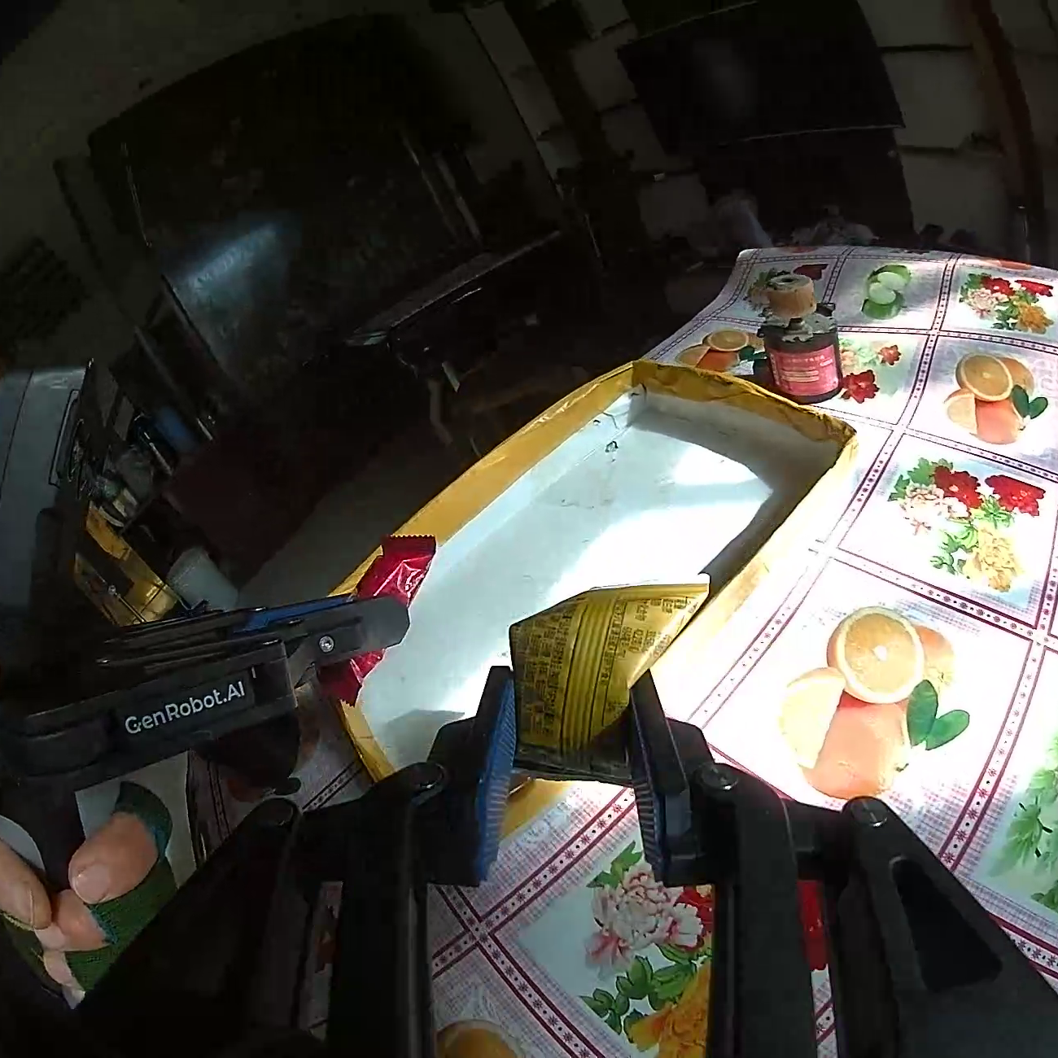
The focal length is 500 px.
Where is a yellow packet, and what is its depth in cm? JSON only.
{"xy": [577, 655], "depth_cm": 11.7}
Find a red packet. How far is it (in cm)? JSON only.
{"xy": [396, 574], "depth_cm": 18.1}
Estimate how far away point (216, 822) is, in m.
0.243
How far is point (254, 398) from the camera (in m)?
2.308
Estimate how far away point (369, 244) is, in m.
2.456
